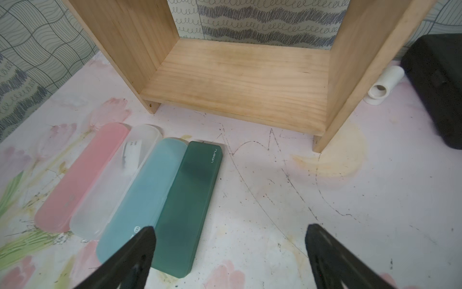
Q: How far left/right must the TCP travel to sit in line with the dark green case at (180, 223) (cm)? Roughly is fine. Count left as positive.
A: 8
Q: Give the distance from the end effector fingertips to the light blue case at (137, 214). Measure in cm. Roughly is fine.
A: 25
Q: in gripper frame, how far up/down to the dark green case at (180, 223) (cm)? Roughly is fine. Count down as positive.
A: 13
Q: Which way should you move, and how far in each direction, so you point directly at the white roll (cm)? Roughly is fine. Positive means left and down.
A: [-30, -5]
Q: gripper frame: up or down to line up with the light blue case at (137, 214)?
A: down
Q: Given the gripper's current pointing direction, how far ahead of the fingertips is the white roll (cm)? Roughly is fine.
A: 26
